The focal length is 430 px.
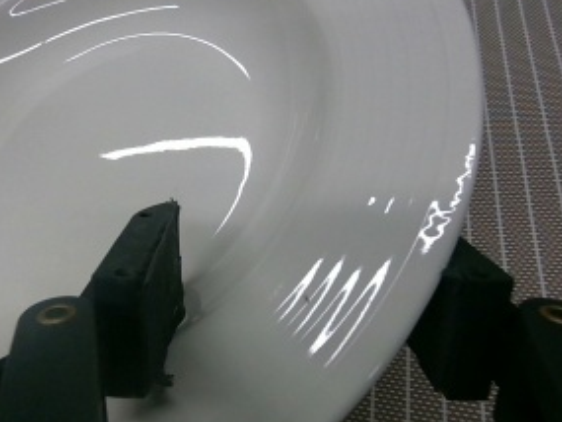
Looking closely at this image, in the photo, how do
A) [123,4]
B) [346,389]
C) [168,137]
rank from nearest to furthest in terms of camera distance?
[346,389] → [168,137] → [123,4]

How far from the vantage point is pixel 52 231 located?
12.5 cm

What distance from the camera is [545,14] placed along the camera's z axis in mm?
266

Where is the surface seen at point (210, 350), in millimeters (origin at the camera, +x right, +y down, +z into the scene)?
(-12, 24, 72)

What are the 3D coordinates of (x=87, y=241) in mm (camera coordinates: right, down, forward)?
(-56, 9, 119)

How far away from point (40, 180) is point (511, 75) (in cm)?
24.1

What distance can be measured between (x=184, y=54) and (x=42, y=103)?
60 mm

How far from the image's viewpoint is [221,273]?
88mm

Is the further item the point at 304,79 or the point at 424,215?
the point at 304,79

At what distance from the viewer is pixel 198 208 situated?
109 millimetres

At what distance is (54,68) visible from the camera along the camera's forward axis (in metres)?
0.159

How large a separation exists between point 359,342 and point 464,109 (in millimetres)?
45

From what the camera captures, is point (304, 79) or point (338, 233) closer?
point (338, 233)

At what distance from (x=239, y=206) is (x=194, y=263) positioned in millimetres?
17

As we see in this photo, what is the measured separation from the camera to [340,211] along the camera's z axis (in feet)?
0.254

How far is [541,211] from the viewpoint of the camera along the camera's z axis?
7.74 inches

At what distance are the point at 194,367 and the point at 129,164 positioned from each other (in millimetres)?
80

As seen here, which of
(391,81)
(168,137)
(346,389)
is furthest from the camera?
(168,137)

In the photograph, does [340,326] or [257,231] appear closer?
[340,326]

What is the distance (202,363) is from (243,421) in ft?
0.038

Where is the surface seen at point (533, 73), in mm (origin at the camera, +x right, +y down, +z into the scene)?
(136, -74, 243)

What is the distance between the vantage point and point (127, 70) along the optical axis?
153 millimetres

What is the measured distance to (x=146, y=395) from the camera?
6.7cm
